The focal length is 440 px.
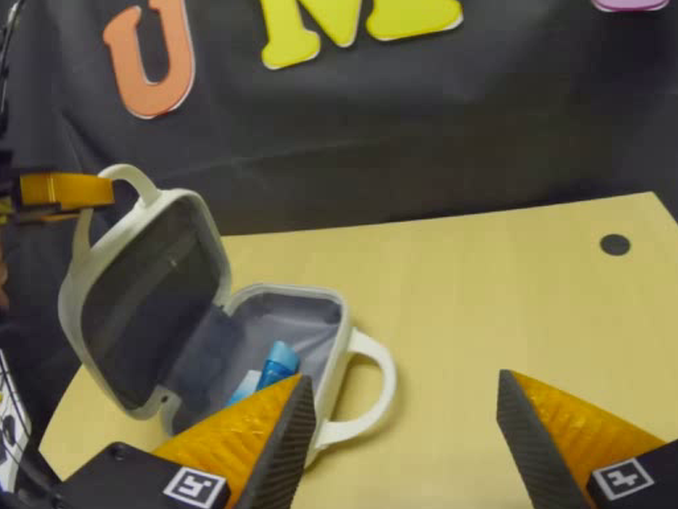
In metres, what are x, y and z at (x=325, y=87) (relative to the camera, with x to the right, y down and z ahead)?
(-0.030, -0.342, 0.736)

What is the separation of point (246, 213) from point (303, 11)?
1.698 ft

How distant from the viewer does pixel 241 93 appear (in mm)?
786

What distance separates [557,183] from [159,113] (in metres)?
0.86

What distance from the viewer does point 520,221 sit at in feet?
2.52

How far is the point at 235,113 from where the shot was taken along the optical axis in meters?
0.82

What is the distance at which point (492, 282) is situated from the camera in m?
0.66

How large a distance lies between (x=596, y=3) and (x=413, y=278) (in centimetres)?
61.8

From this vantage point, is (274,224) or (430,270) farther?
(274,224)

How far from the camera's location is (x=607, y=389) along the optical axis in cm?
43.2

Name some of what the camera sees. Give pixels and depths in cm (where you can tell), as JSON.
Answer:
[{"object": "packed case", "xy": [268, 335]}, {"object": "worktop", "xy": [506, 310], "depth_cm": 60.2}, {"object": "lid handle", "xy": [128, 175]}]

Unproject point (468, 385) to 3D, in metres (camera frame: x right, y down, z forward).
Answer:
(0.162, 0.193, 0.519)

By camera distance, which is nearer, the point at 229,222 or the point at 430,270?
the point at 430,270

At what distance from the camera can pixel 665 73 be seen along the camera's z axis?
53.3 cm

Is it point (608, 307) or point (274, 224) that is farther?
point (274, 224)

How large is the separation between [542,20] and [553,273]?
470mm

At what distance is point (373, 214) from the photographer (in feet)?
2.96

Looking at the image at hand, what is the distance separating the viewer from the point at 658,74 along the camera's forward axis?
539 mm
